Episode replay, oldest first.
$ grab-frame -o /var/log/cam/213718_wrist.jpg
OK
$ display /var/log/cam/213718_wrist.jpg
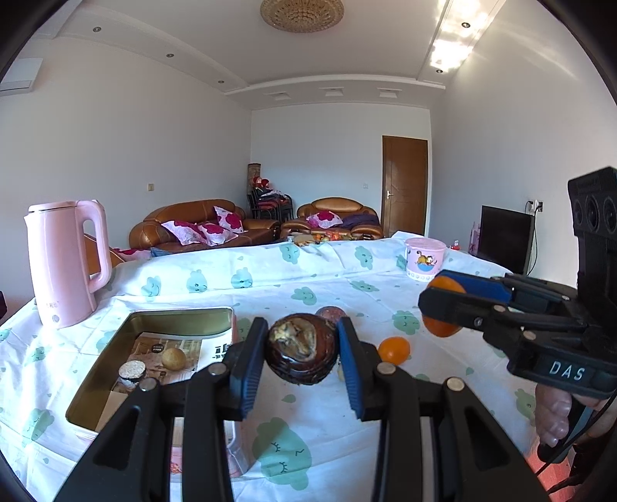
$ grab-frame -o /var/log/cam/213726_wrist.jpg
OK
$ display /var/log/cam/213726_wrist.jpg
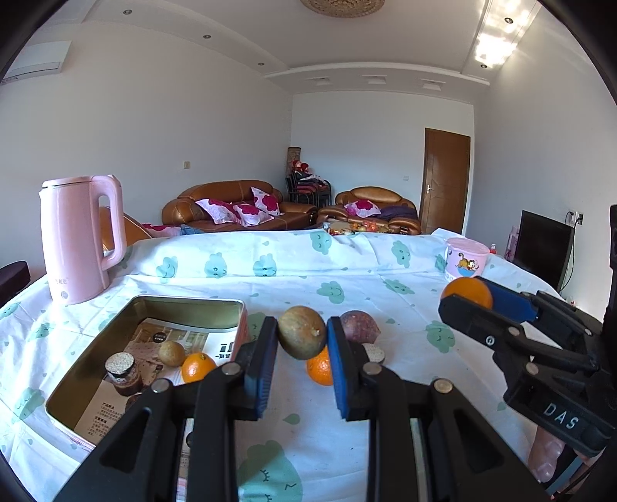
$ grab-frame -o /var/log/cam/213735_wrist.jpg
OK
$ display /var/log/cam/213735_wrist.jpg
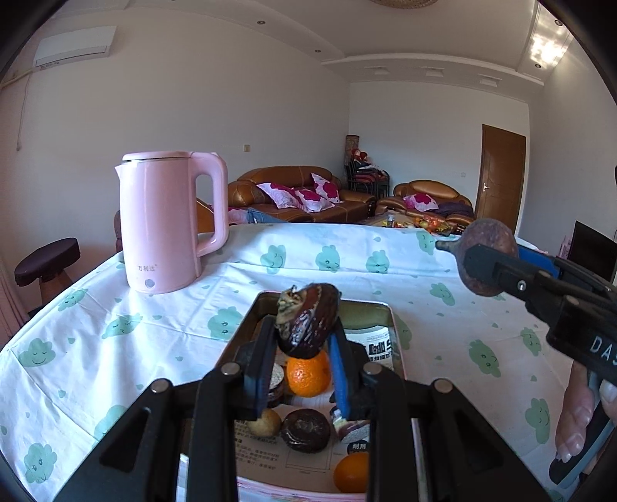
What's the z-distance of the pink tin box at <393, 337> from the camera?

approximately 22.8 centimeters

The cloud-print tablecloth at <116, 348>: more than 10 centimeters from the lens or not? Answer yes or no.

yes

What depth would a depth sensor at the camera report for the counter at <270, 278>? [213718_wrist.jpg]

approximately 47.7 centimeters

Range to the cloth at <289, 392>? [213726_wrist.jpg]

approximately 19.2 centimeters

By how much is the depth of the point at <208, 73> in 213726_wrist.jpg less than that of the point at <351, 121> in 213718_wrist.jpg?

165.0 centimeters

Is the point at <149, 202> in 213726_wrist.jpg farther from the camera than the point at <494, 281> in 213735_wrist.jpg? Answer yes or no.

yes

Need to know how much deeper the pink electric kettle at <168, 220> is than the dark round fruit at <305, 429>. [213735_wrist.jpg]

approximately 17.0 centimeters

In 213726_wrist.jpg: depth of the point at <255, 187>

approximately 315.5 centimeters

